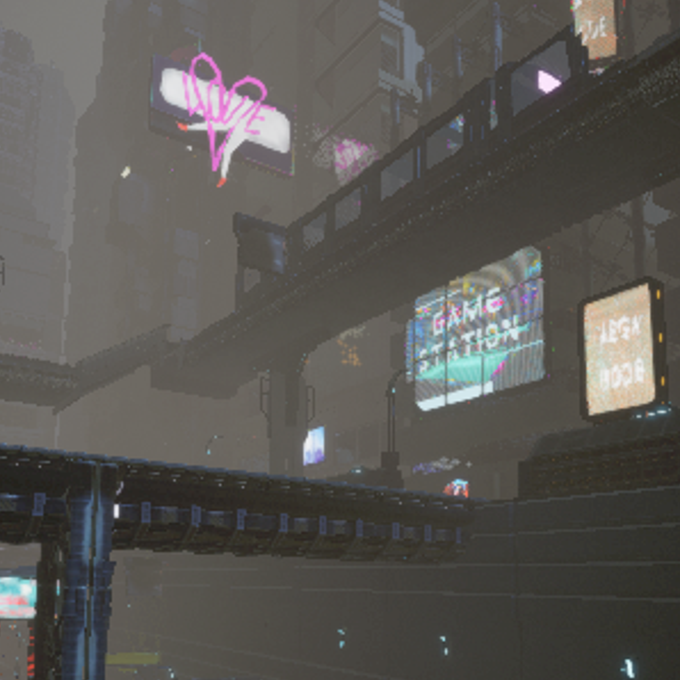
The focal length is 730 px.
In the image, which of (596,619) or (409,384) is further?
(409,384)

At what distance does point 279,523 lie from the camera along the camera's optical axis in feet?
63.3

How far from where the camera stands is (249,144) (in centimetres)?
6843

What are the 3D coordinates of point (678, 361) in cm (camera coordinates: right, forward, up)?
(1349, 3145, -126)

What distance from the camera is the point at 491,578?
22581mm

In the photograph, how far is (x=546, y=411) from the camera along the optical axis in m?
35.9

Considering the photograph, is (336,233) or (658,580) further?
(336,233)

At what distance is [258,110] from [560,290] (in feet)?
134

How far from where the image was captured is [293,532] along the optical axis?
19924 millimetres

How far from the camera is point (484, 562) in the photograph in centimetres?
2323

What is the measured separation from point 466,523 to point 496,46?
92.9ft

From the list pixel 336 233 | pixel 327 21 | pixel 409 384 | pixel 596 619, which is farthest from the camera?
pixel 327 21

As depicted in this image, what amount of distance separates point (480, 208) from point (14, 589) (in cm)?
2146

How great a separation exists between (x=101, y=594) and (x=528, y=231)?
868 inches

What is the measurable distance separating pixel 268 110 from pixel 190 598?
154 ft

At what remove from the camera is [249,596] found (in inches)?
1331

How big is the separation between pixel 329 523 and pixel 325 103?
53.9 metres

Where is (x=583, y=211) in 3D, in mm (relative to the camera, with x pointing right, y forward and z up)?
(8767, 29540, 4345)

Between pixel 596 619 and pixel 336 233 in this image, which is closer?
pixel 596 619

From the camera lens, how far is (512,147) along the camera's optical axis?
26994 millimetres

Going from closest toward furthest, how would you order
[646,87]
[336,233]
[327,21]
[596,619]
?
1. [596,619]
2. [646,87]
3. [336,233]
4. [327,21]

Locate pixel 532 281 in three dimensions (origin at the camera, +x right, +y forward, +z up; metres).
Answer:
(9.22, 38.25, 2.39)

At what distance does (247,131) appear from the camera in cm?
6845
